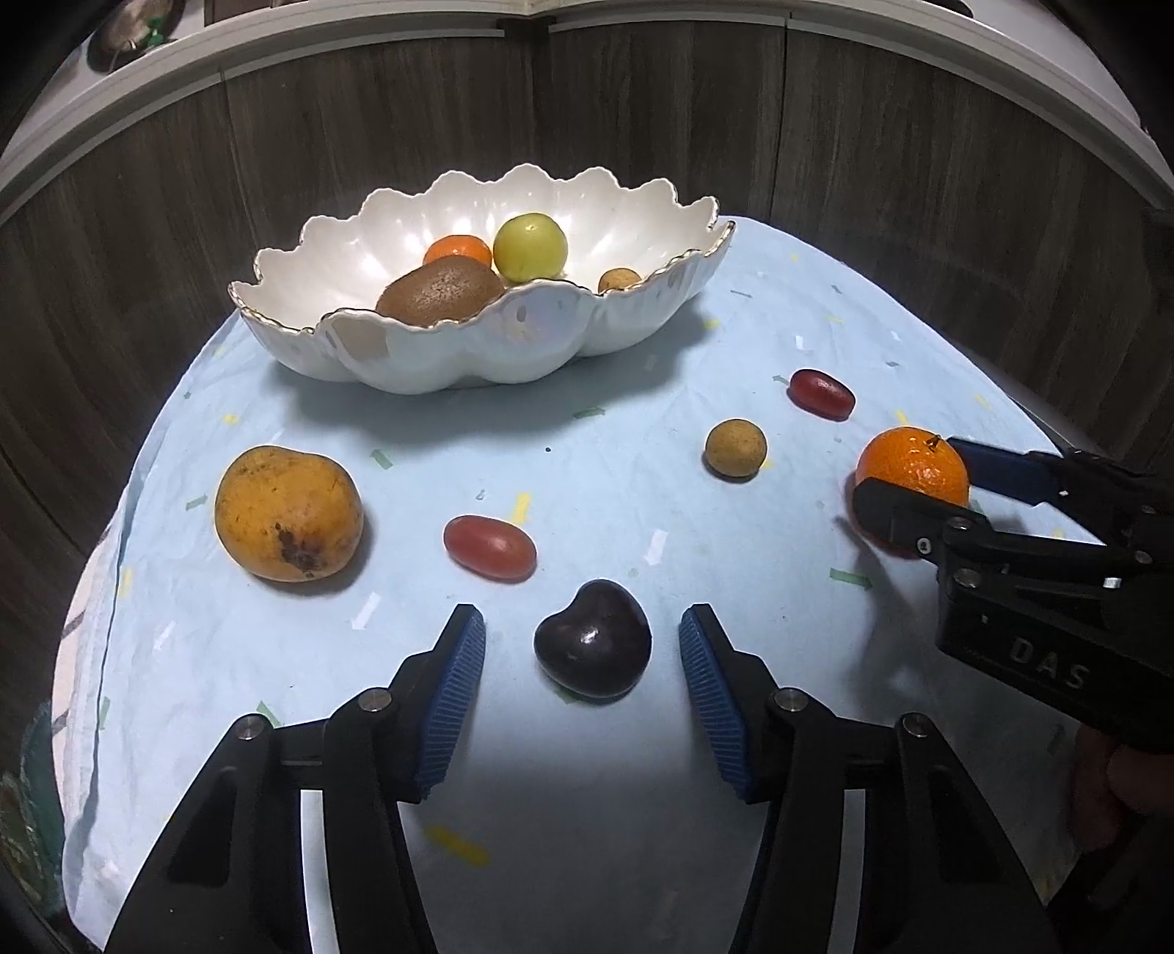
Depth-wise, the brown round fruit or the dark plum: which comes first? dark plum
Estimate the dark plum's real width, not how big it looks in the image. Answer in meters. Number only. 0.028
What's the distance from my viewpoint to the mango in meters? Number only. 0.113
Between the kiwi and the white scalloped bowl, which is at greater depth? kiwi
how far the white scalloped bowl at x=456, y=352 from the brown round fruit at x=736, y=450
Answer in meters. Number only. 0.104
